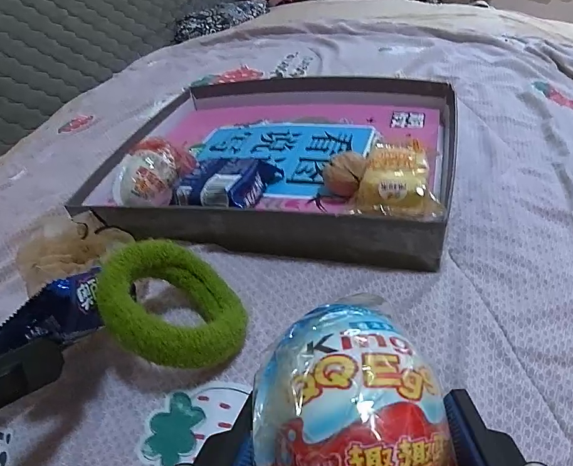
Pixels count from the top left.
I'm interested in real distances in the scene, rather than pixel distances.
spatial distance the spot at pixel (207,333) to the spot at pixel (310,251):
8.6 centimetres
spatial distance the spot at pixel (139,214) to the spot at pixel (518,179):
28.1 centimetres
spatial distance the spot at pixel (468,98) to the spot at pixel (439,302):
29.6 centimetres
